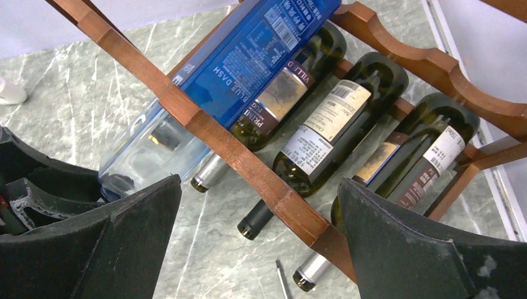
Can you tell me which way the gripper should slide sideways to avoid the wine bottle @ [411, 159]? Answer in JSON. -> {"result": "left"}
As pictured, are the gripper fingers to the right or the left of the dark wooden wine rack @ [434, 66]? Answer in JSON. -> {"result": "left"}
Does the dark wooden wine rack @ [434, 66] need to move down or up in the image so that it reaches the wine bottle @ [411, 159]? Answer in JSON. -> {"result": "down"}
